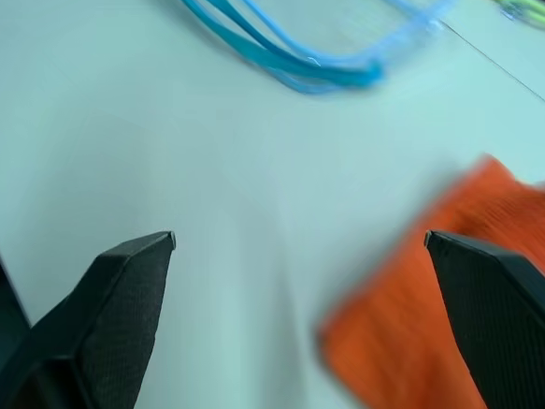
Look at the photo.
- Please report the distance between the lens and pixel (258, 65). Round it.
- 27 cm
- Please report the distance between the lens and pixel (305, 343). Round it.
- 16 cm
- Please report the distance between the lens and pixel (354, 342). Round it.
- 16 cm
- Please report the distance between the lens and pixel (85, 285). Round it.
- 7 cm
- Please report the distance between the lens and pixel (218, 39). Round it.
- 27 cm
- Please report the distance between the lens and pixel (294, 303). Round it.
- 17 cm
